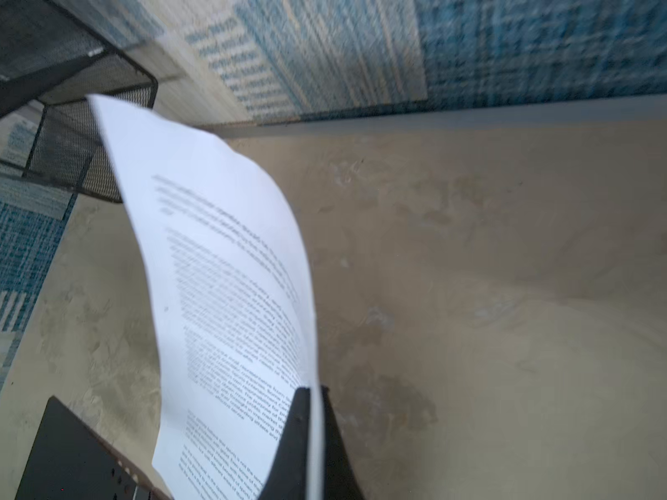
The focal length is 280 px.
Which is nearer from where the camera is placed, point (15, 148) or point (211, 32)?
point (211, 32)

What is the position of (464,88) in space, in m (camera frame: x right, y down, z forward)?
(0.098, -0.115, 0.222)

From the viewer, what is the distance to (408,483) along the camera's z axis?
177mm

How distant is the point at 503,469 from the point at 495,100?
22.9 centimetres

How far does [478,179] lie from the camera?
20.6 cm

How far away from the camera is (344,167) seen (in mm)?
253

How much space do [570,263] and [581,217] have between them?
2.7 cm

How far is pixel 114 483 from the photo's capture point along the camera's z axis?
27.1 centimetres

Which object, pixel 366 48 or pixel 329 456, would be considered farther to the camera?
pixel 366 48

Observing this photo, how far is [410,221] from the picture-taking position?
21.8 centimetres

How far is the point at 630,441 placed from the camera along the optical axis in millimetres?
148

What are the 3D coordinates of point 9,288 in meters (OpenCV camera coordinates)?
(-0.598, 0.066, 0.469)

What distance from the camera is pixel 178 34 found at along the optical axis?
24.4cm

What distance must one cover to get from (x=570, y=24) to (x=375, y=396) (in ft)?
0.78

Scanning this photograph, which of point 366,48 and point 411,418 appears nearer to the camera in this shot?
point 411,418

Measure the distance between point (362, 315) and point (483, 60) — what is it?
185mm

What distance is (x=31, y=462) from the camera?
34.3cm

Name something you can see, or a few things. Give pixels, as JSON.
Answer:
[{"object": "black wire-mesh rack", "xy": [79, 108]}]
